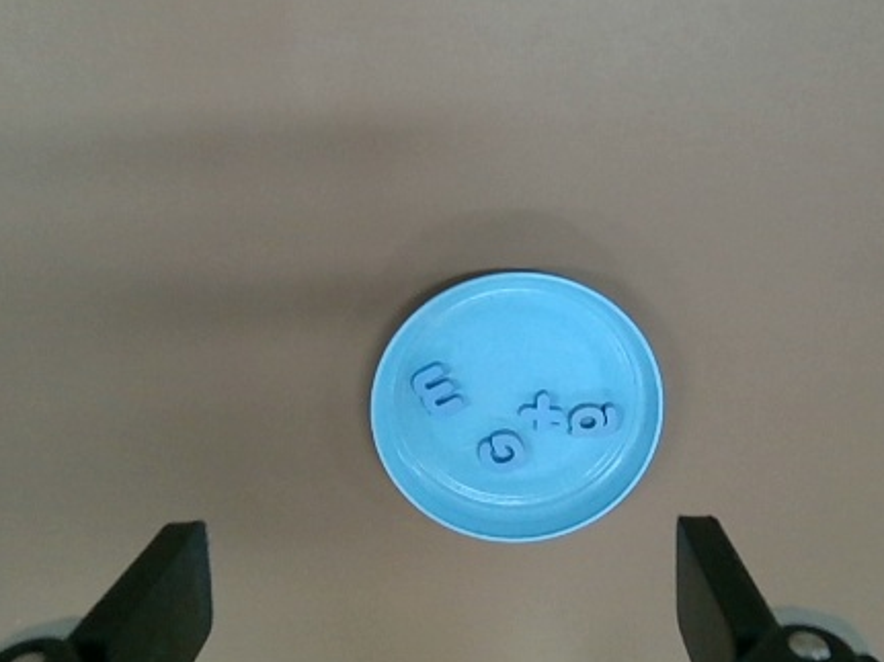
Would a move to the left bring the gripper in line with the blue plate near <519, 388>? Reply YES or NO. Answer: NO
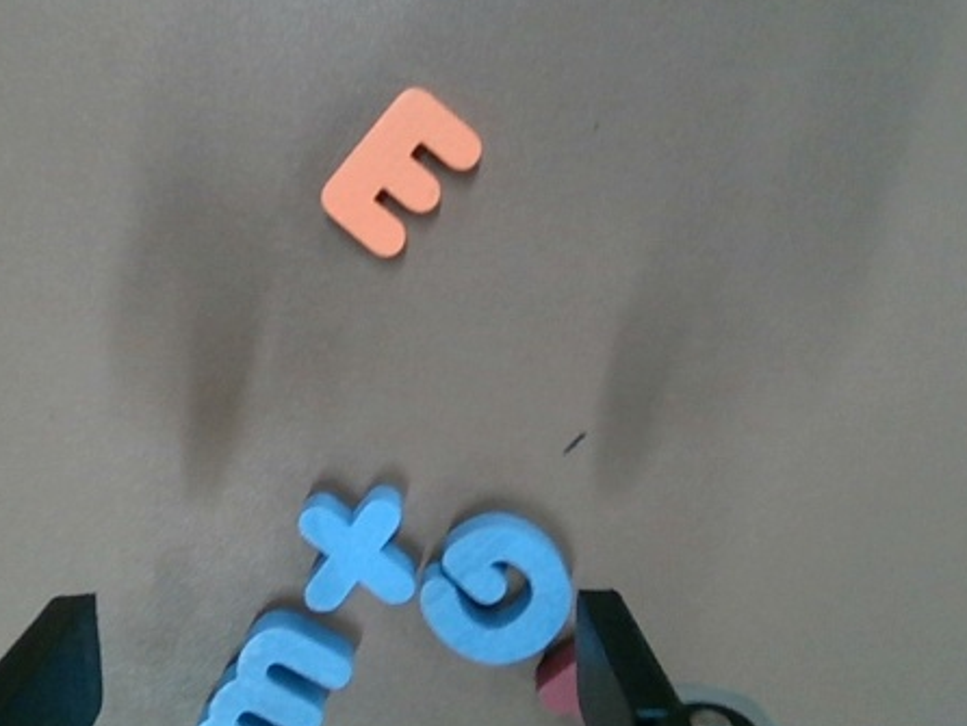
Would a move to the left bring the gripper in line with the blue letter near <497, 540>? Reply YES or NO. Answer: NO
